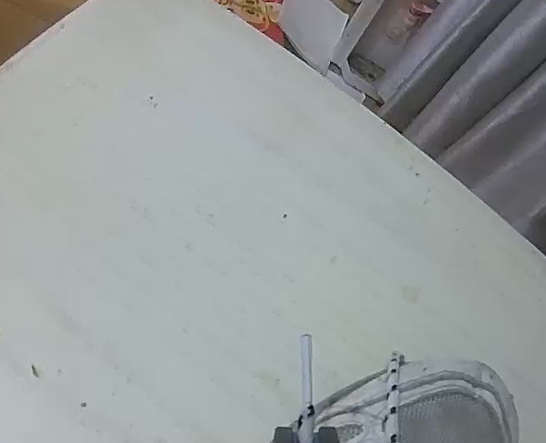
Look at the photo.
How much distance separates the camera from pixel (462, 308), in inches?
11.0 inches.

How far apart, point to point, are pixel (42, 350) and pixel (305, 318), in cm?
11.0 centimetres.

